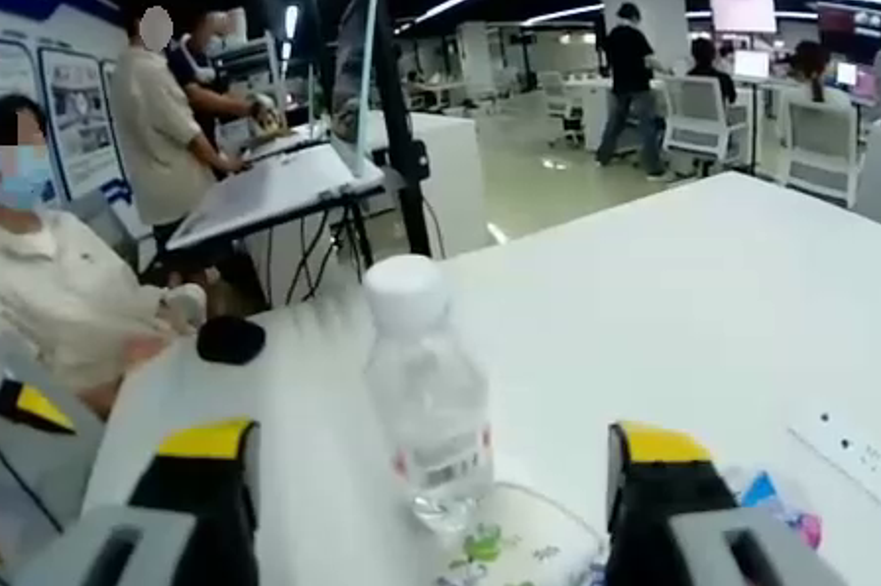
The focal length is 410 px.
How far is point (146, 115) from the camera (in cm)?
107.4
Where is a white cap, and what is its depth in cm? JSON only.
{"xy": [404, 288], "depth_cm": 15.7}
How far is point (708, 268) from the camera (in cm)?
43.6
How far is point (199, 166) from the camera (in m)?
1.272
